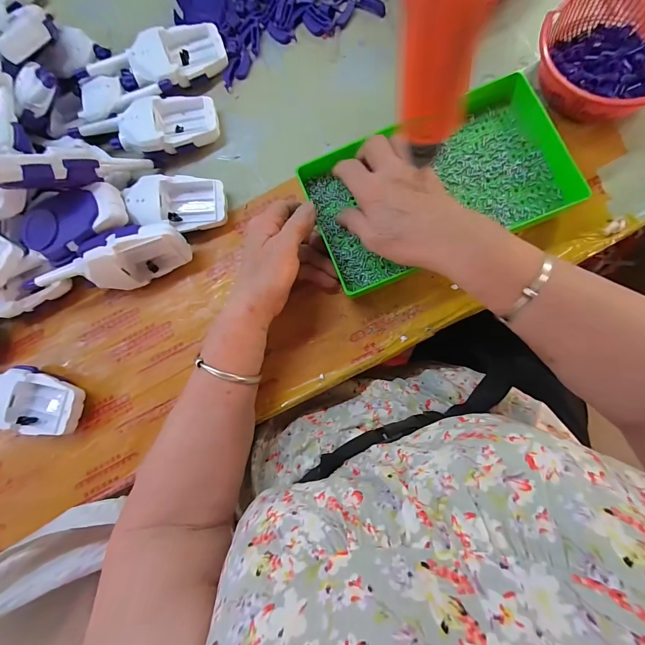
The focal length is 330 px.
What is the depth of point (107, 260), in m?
0.334
